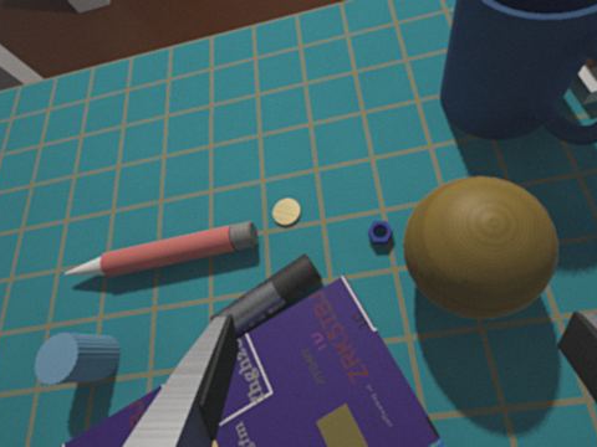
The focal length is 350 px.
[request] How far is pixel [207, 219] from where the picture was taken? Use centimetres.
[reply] 24.2cm
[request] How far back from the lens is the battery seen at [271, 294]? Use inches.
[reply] 7.6in
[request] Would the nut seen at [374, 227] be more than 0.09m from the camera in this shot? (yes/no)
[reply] yes
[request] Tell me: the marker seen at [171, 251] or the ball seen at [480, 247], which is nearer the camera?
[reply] the ball
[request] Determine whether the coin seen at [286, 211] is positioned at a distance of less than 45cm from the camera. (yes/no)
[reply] yes
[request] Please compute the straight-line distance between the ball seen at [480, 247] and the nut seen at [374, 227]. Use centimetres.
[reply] 8.1cm
